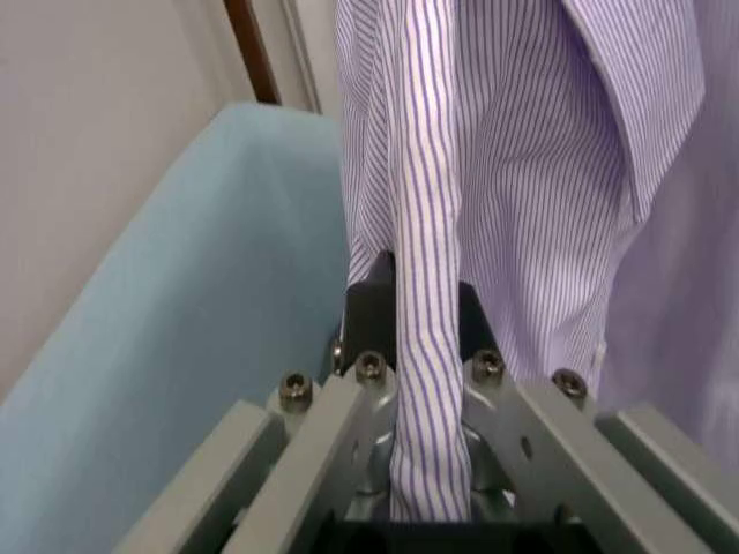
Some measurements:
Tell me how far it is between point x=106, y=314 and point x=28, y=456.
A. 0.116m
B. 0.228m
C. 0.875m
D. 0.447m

A.

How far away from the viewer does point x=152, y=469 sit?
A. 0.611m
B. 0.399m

B.

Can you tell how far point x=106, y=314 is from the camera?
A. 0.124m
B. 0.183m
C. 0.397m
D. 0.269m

C.

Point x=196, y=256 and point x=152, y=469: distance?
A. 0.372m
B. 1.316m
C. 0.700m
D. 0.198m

D.

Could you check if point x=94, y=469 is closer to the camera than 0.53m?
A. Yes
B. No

A.

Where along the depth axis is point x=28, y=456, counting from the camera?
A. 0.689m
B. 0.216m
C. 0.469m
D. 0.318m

D.

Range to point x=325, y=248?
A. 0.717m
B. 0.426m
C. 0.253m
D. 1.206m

A.

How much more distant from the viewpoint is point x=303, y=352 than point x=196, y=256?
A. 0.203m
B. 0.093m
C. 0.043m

A.

